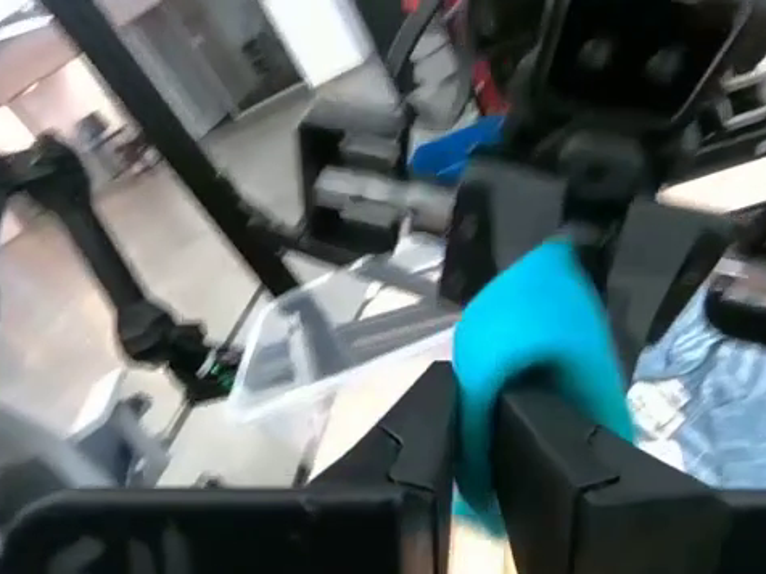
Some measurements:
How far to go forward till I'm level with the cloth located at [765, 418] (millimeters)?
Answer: 197mm or so.
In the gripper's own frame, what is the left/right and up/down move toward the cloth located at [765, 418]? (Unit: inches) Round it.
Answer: You'd move 9in to the right and 6in down.
